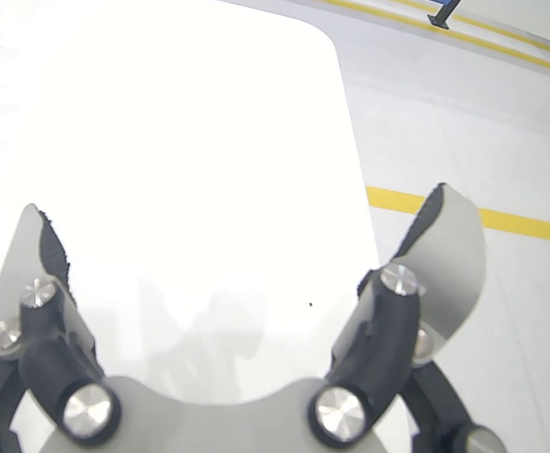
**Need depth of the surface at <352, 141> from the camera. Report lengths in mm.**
325 mm

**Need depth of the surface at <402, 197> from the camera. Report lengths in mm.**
1452 mm

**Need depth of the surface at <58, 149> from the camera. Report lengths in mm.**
225 mm

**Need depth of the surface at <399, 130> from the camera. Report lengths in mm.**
1655 mm

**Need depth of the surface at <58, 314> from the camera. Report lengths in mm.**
75 mm

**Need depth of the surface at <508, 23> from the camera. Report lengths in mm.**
2351 mm

